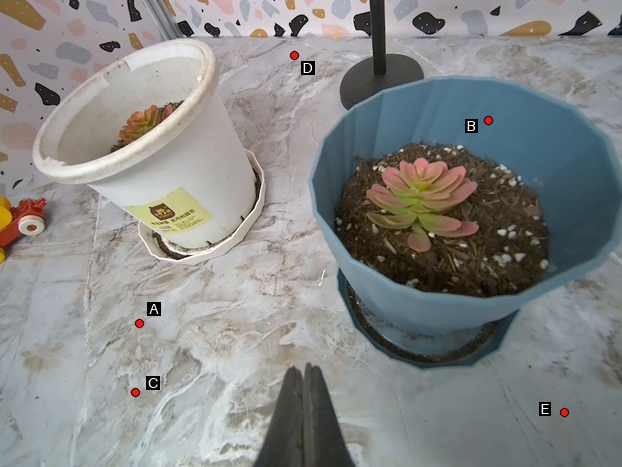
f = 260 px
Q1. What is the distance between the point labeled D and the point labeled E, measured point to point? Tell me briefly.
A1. 54.0 cm or so.

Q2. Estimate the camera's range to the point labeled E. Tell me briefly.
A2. The depth is 17.2 cm.

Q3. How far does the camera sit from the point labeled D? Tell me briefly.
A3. About 47.1 cm from the camera.

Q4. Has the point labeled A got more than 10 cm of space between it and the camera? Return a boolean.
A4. True

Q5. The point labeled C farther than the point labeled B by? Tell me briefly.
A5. The point labeled C sits 6.8 cm further back.

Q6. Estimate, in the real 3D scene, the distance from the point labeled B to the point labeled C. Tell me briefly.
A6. About 34.8 cm.

